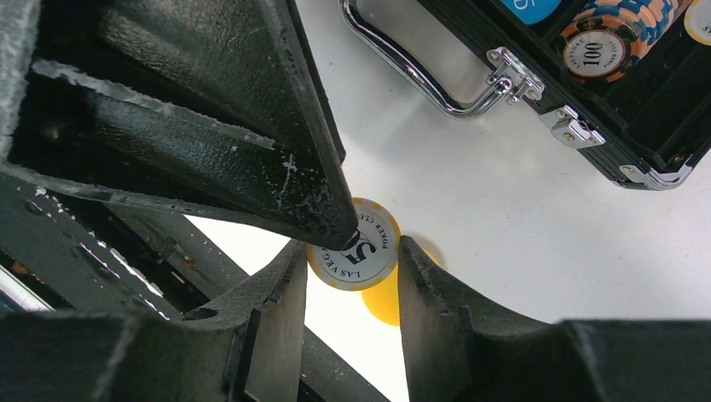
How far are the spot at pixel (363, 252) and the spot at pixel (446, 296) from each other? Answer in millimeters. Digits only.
67
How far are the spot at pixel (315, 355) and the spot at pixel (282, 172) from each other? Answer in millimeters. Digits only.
169
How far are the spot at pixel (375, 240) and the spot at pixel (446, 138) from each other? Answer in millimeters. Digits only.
96
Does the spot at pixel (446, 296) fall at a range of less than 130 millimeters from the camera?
yes
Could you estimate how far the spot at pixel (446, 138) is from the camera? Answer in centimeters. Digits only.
21.4
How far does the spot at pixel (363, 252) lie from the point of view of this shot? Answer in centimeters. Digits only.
14.9
